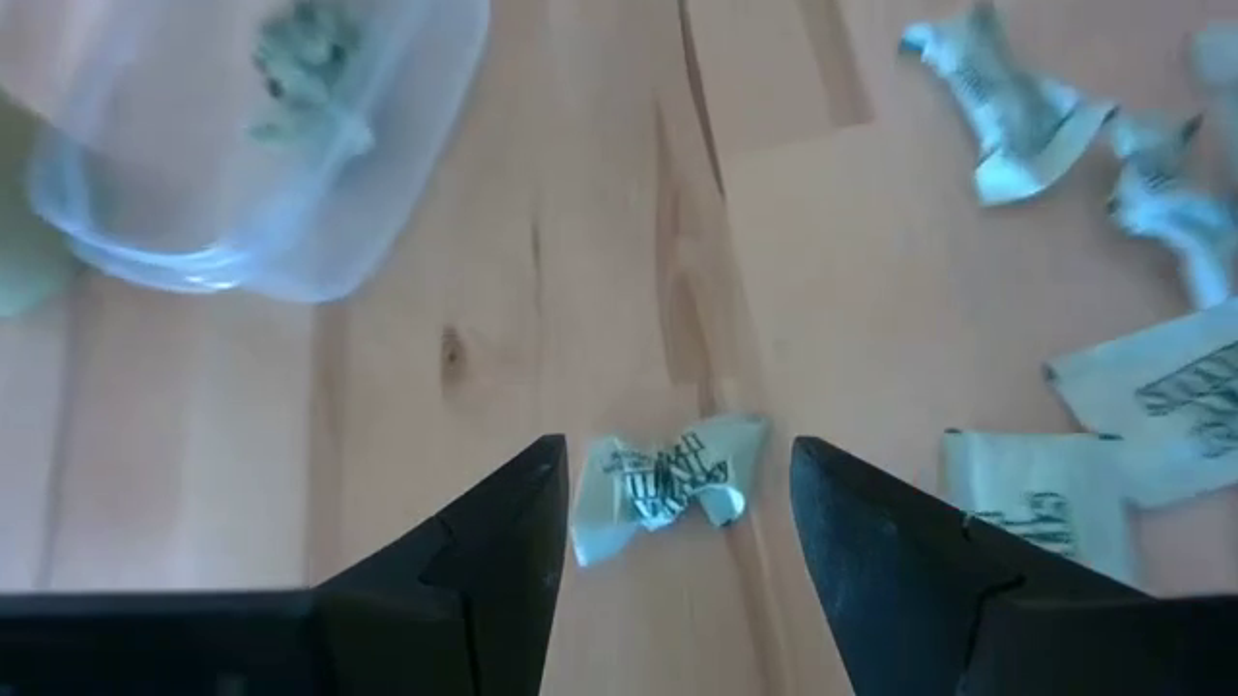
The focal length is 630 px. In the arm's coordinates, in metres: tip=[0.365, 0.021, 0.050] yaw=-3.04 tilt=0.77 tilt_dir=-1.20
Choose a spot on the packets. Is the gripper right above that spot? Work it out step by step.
Packets: at (658, 490)
Spot straight below the gripper: (709, 496)
Offset right in the image ≈ -0.011 m
Offset up in the image ≈ 0.001 m
Image right, in the arm's axes = (cos(yaw), sin(yaw)) = (cos(-3.04), sin(-3.04)) = (-0.995, -0.101)
Image up, in the arm's axes = (-sin(yaw), cos(yaw)) = (0.101, -0.995)
Move = offset right · image right + offset up · image up = -0.011 · (-0.995, -0.101) + 0.001 · (0.101, -0.995) = (0.011, 0.000) m
New position = tip + move = (0.365, 0.021) + (0.011, 0.000) = (0.376, 0.021) m
Distance to move = √(0.011² + 0.000²) = 0.011 m
Lined up (within 0.02 m)? 0.011 < 0.02, so yes
